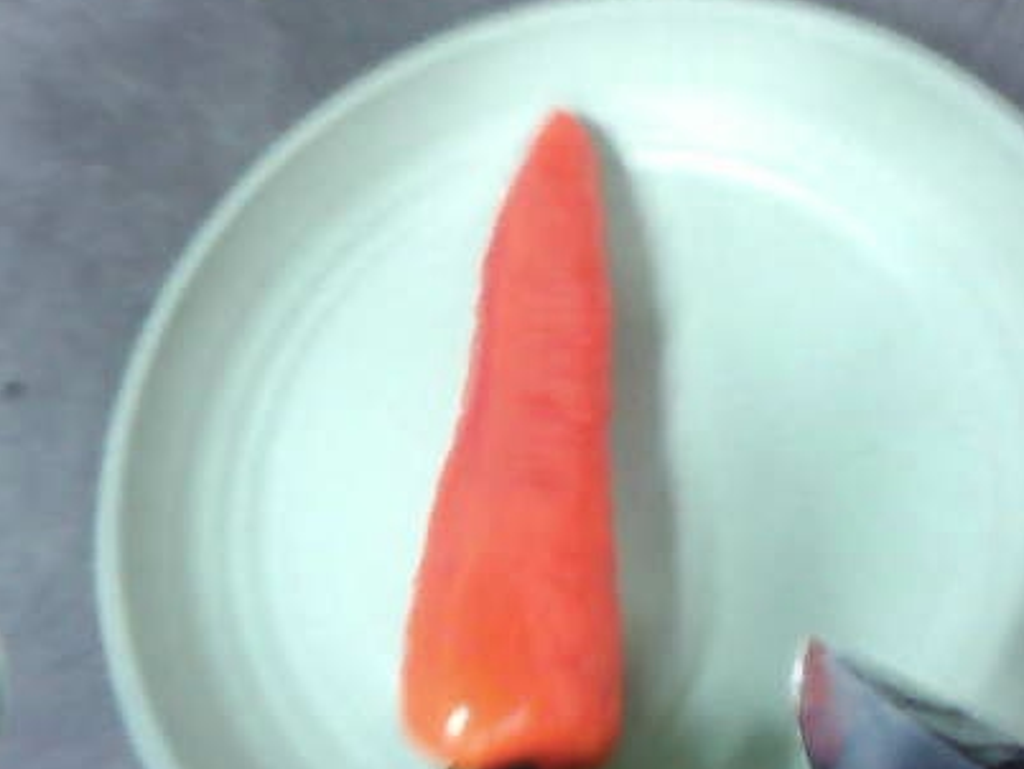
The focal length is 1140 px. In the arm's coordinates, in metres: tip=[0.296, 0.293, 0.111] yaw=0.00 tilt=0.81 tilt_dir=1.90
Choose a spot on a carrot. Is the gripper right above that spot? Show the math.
Carrot: pixel (508, 686)
Spot straight below the gripper: (565, 764)
Offset right in the image ≈ -0.003 m
Offset up in the image ≈ 0.009 m
Image right, in the arm's axes = (cos(yaw), sin(yaw)) = (cos(0.00), sin(0.00)) = (1.000, 0.000)
Image up, in the arm's axes = (-sin(yaw), cos(yaw)) = (0.000, 1.000)
Move = offset right × image right + offset up × image up = -0.003 × (1.000, 0.000) + 0.009 × (0.000, 1.000) = (-0.003, 0.009) m
Goal = tip + move = (0.296, 0.293) + (-0.003, 0.009) = (0.293, 0.302) m
Length of the move = √((-0.003)² + 0.009²) = 0.009 m
Lined up (within 0.02 m)? 0.009 < 0.02, so yes
